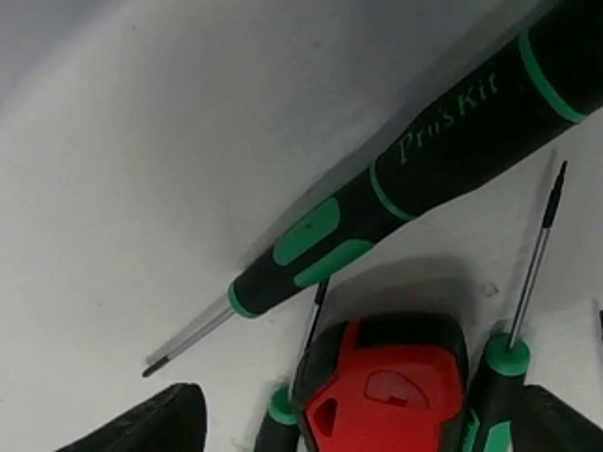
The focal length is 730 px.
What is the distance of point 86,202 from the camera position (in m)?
0.165

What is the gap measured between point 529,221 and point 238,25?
6.5 cm

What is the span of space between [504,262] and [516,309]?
0.014m

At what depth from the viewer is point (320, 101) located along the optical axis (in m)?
0.136

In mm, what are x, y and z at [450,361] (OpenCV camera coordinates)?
(30, 28, 145)

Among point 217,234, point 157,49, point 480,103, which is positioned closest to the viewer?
point 480,103

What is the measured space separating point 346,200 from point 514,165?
3.1 centimetres

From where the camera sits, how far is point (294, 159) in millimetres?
145

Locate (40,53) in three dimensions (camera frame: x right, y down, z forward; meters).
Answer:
(-0.047, -0.031, 0.144)

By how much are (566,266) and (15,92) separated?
11.4 cm

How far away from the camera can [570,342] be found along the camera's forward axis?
158 mm

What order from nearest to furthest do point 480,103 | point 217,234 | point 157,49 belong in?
point 480,103 → point 157,49 → point 217,234

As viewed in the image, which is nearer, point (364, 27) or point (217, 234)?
point (364, 27)

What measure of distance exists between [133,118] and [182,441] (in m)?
0.062

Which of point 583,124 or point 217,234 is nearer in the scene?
point 583,124

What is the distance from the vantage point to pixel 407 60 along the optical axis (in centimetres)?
12.7

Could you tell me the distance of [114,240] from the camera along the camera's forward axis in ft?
0.558

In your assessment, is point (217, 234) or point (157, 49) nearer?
point (157, 49)

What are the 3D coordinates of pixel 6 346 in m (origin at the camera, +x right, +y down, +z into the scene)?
(-0.080, 0.033, 0.206)

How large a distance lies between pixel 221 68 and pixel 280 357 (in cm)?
7.8

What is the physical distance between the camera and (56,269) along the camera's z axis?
0.181 meters

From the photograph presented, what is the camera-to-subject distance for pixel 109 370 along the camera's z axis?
8.00 inches

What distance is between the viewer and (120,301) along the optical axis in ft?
0.601
